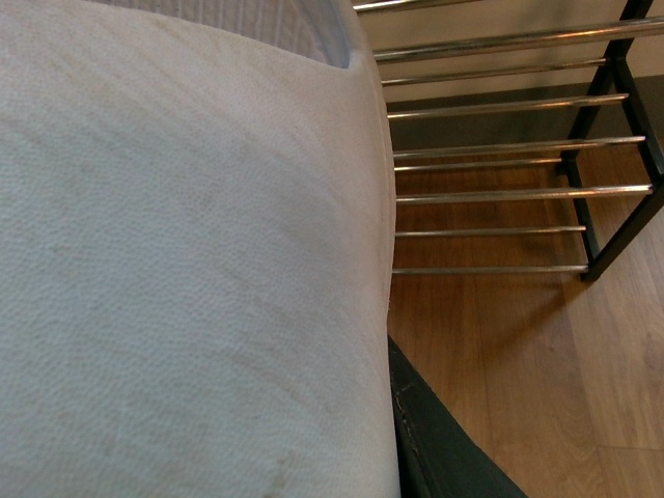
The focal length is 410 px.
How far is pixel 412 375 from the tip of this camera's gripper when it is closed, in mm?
27

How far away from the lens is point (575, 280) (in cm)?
53.7

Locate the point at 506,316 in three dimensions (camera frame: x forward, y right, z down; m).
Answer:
(0.532, 0.225, 0.081)

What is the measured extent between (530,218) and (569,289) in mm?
120

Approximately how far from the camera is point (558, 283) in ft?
1.768

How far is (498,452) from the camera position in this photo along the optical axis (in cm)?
46.2

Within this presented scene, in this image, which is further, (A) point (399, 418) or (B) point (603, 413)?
(B) point (603, 413)

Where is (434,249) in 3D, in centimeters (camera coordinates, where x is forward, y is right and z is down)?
(60.0, 14.8, -0.6)

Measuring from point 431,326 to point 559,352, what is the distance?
0.511ft

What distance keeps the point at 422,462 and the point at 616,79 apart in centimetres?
52.8

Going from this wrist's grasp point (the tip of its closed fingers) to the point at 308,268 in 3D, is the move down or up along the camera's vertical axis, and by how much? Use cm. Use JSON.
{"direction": "up", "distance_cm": 2.0}

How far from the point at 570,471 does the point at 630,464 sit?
0.061 metres

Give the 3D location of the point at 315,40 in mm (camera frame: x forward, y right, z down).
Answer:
(84, -3, -44)

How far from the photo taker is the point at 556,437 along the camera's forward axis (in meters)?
0.460

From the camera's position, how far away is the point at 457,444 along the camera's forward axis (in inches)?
2.55

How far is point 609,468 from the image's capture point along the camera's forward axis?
43.7 centimetres

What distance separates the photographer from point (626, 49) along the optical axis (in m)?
0.437

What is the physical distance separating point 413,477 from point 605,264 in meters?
0.544

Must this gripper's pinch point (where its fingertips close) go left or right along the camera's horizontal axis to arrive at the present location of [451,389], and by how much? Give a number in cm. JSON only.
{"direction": "right", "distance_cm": 13.8}

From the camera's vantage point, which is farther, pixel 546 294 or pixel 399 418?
pixel 546 294

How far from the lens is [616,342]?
0.494 m

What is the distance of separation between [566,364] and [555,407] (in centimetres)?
5.4

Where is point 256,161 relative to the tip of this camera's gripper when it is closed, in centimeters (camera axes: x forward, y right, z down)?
(-3.7, -1.9, -3.7)

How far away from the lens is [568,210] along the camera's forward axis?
59.3 cm
